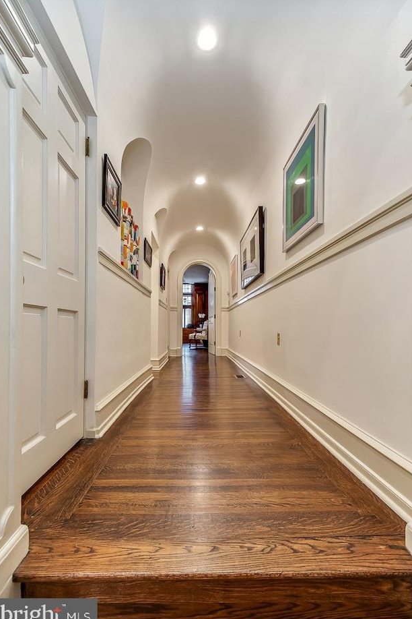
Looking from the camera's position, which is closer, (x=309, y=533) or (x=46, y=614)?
(x=46, y=614)

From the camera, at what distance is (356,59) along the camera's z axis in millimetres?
1320

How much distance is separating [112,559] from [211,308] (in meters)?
7.65

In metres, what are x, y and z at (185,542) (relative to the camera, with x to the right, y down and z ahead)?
(-0.06, 0.72, 0.86)

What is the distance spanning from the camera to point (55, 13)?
1.17m

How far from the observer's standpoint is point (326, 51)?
155 cm

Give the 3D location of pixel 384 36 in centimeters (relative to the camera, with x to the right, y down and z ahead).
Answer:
(74, -112, 113)

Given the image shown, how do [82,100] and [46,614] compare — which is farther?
[82,100]

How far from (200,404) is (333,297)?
4.69 feet

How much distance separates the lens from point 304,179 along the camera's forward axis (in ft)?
6.36

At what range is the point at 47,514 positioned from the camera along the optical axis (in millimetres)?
978

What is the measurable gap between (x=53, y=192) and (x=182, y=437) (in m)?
1.47

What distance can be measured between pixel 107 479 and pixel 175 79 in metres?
2.56

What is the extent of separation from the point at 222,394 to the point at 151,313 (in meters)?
1.55

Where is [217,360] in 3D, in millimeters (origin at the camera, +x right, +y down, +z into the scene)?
(247, 1060, 5750)

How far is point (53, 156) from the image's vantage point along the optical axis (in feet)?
4.18

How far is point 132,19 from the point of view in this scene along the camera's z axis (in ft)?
5.24

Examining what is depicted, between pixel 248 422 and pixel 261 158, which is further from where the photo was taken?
pixel 261 158

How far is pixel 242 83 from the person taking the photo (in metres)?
2.05

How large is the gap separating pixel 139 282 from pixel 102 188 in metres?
1.21

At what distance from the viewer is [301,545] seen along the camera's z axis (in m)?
0.85

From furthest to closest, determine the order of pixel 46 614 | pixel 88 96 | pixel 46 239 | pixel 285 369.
pixel 285 369 > pixel 88 96 > pixel 46 239 > pixel 46 614

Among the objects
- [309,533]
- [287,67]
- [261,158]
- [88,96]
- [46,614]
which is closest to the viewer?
[46,614]
